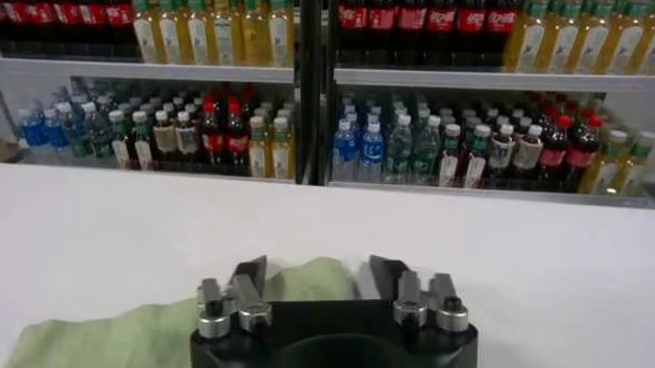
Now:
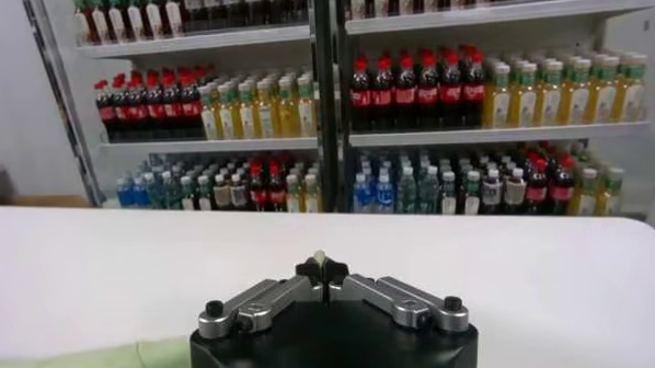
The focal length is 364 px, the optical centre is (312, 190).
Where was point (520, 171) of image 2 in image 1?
[539, 129]
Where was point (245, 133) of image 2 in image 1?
[196, 56]
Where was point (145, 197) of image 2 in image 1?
[61, 136]
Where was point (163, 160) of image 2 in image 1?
[88, 88]
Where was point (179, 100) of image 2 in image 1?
[100, 0]
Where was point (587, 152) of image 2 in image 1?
[607, 110]
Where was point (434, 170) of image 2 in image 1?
[436, 121]
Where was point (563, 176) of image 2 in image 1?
[586, 138]
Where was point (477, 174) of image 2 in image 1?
[486, 130]
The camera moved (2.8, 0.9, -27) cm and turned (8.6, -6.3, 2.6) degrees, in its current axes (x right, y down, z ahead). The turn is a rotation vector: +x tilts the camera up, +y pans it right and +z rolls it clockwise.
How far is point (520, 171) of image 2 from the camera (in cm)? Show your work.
In image 1: (539, 129)
Lens distortion: small
With the camera's turn undone = (539, 129) rotated by (-8.6, 6.3, -2.6) degrees = (592, 170)
Disparity in x = 592 - 520 = 72 px
Pixels from centre = 592 - 312 = 280 px
Depth = (focal length * move right - pixels from centre * move ahead) / disparity = (364 * 2.8 - 280 * (-27)) / 72 = (1019.2 - (-7560)) / 72 = 8579.2 / 72 = 119.2 cm
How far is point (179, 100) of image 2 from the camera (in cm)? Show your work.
In image 1: (100, 0)
Lens distortion: small
With the camera's turn undone = (100, 0) rotated by (-8.6, 6.3, -2.6) degrees = (155, 81)
Disparity in x = 155 - 179 = -24 px
Pixels from centre = 155 - 312 = -157 px
Depth = (focal length * move right - pixels from centre * move ahead) / disparity = (364 * 2.8 - (-157) * (-27)) / (-24) = (1019.2 - 4239) / (-24) = -3219.8 / (-24) = 134.2 cm
